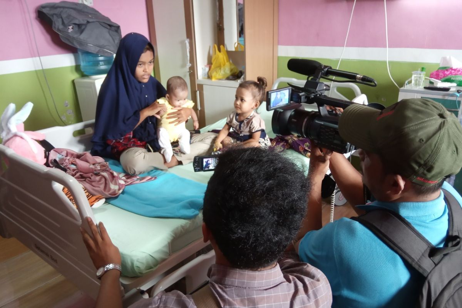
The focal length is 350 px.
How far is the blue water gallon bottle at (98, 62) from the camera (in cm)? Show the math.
Edge pixels: (78, 58), (114, 58)
Real span across the line of sight: about 29.5 cm
Span in pixels = 114 - 78 = 36 px
Distance from the camera = focal length * real span / span in pixels = 350 * 29.5 / 36 = 286.8 cm
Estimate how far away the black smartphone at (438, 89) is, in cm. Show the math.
Edge pixels: (423, 87), (450, 89)
Real span across the line of sight: about 16.6 cm
Span in pixels = sqrt((450 - 423)^2 + (89 - 87)^2) = 27 px
Distance from the camera = focal length * real span / span in pixels = 350 * 16.6 / 27 = 215.2 cm
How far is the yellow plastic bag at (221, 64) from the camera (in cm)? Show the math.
Edge pixels: (222, 45), (222, 79)
Real span across the line of sight: about 31.6 cm
Span in pixels = 79 - 45 = 34 px
Distance from the camera = focal length * real span / span in pixels = 350 * 31.6 / 34 = 325.3 cm
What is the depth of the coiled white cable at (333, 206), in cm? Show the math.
Edge pixels: (334, 188), (330, 222)
Real span across the line of sight: about 15.1 cm
Span in pixels = sqrt((334 - 330)^2 + (222 - 188)^2) = 34 px
Distance from the camera = focal length * real span / span in pixels = 350 * 15.1 / 34 = 155.4 cm
